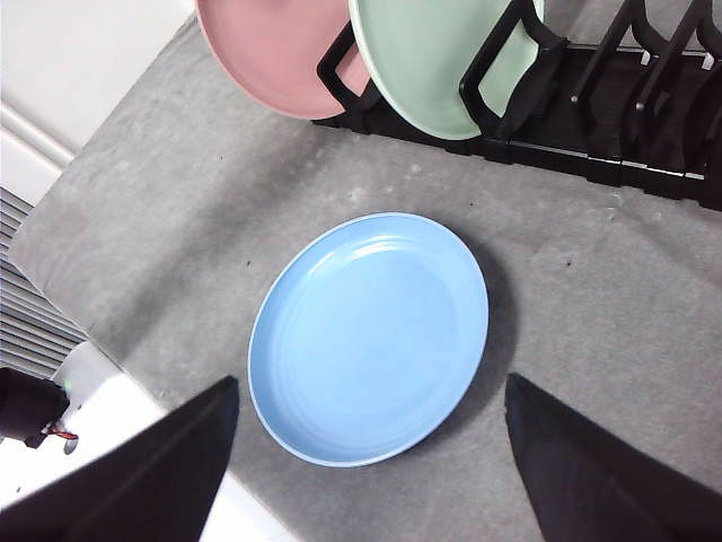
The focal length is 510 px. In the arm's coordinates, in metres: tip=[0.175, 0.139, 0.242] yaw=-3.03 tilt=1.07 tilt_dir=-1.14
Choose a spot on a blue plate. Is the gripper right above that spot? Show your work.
Blue plate: pixel (369, 337)
Going straight down, the gripper lands at: (562, 530)
Error right in the image: about -0.113 m
Error up in the image: about 0.137 m
Image right, in the arm's axes = (cos(yaw), sin(yaw)) = (cos(-3.03), sin(-3.03)) = (-0.994, -0.111)
Image up, in the arm's axes = (-sin(yaw), cos(yaw)) = (0.111, -0.994)
Move = error right * image right + error up * image up = -0.113 * (-0.994, -0.111) + 0.137 * (0.111, -0.994) = (0.128, -0.124) m
Target = tip + move = (0.175, 0.139) + (0.128, -0.124) = (0.303, 0.015) m
Distance to move = sqrt(0.128^2 + (-0.124)^2) = 0.178 m
Lined up (within 0.02 m)? 0.178 >= 0.02, so no
